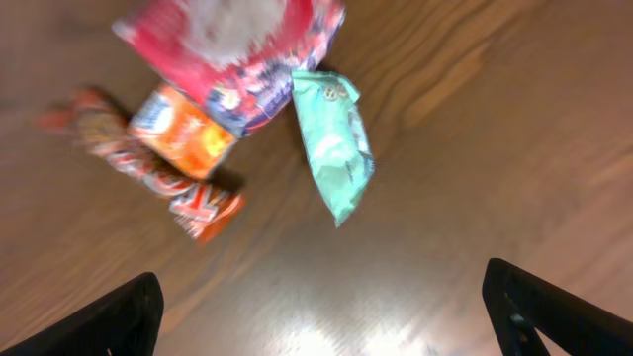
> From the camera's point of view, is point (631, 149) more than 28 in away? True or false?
False.
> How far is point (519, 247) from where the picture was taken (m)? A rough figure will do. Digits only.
0.34
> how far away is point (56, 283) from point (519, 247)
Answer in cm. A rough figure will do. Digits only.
47
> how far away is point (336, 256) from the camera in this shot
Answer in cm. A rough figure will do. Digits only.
32
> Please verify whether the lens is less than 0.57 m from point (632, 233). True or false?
True.
